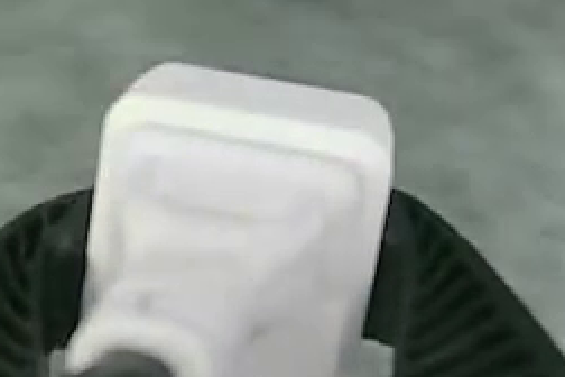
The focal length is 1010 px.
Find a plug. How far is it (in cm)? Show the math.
Pixel: (241, 189)
Opposite edges: (84, 297), (358, 346)
Size in pixels = √((358 - 84)² + (346 - 297)²) = 278 px
Physical size ≈ 3.2 cm
Depth = focal length × physical size / size in pixels = 1010 × 3.2 / 278 = 11.6 cm
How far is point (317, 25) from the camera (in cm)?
17.3
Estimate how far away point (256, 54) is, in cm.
17.3
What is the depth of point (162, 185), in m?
0.115
